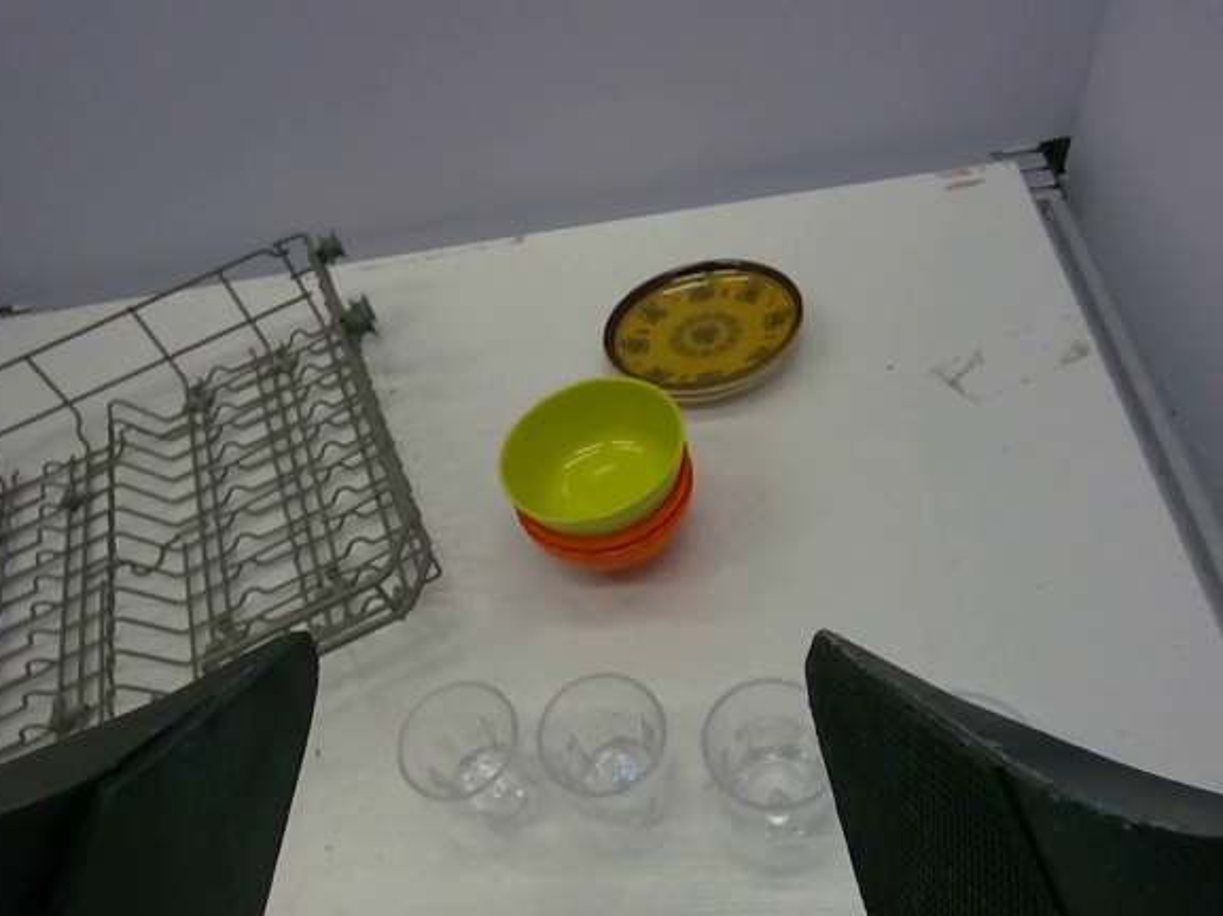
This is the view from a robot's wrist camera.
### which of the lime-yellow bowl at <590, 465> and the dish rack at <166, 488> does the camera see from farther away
dish rack

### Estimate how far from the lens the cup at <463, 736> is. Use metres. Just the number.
0.489

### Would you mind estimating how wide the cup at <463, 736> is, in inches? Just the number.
2.8

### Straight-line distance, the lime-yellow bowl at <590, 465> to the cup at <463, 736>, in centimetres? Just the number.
18.4

